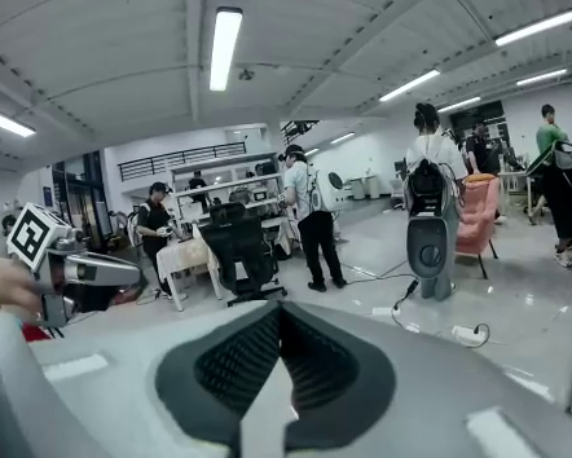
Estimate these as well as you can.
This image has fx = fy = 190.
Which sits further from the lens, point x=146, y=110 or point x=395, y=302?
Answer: point x=146, y=110
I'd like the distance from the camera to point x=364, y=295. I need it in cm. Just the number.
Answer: 187
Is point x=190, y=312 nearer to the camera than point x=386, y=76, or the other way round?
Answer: point x=190, y=312
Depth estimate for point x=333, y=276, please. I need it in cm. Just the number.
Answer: 215
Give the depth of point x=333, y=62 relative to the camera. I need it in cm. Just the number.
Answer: 224
